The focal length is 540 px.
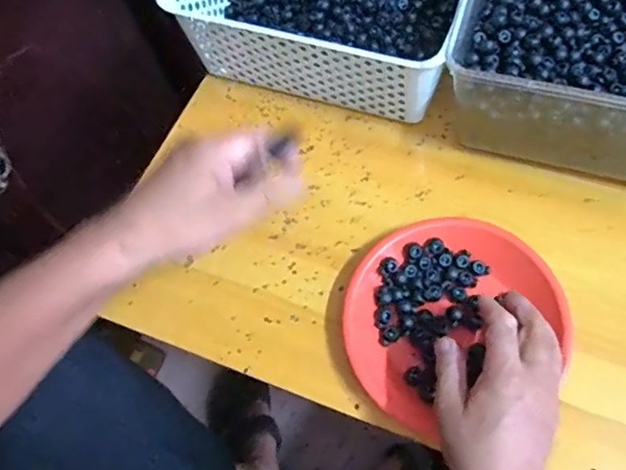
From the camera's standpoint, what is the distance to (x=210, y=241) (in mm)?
364

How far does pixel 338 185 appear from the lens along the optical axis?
0.569 m

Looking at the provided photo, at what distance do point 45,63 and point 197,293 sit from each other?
1.067ft

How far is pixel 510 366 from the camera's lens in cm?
37.2

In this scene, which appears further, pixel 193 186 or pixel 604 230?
pixel 604 230

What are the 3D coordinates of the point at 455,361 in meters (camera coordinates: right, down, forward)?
(0.110, 0.097, 0.409)

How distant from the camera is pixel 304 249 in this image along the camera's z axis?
0.543 meters

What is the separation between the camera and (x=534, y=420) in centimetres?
37.0

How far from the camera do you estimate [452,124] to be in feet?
1.907

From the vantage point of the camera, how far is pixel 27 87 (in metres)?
0.623

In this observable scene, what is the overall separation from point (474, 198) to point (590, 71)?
16.8cm

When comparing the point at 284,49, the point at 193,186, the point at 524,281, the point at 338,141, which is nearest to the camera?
the point at 193,186

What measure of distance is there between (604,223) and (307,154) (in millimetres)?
315

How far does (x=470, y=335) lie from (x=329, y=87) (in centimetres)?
29.6

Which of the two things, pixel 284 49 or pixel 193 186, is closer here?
pixel 193 186

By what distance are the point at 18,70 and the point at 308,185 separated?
13.35 inches

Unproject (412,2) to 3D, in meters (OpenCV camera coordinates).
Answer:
(0.113, -0.263, 0.592)

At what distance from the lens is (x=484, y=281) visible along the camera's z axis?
0.498 m

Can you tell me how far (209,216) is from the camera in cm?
35.8

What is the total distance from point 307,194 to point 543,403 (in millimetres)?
304

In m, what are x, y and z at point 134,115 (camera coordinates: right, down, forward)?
(-0.243, -0.165, 0.755)

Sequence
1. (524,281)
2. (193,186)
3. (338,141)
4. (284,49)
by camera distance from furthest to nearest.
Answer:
(338,141) > (284,49) > (524,281) > (193,186)

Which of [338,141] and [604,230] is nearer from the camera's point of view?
[604,230]
